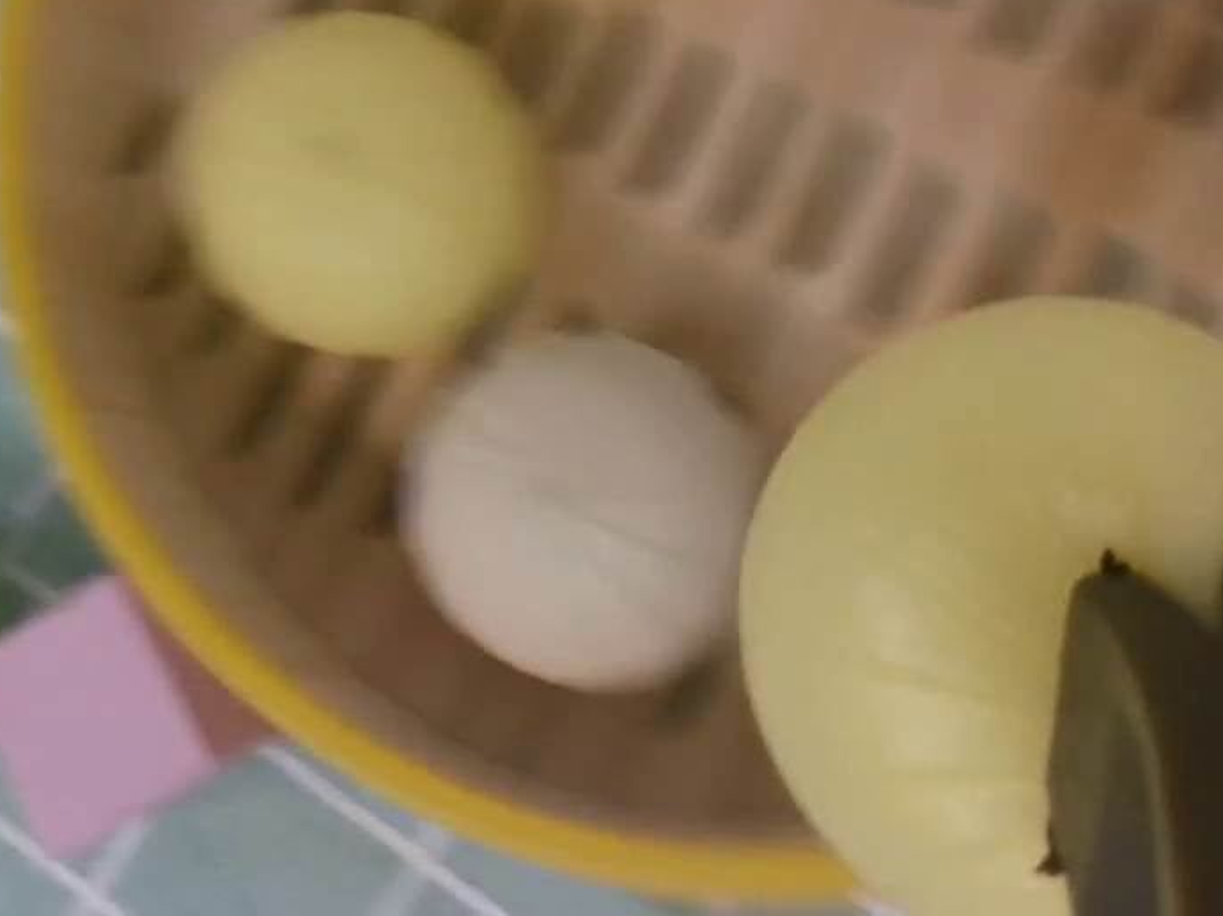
The yellow bun at pixel (358,151) width? Report lengths in cm.
roughly 5 cm

Where along the depth axis is the yellow bun at pixel (358,151), counting from the camera? Report lengths in cm.
roughly 24 cm

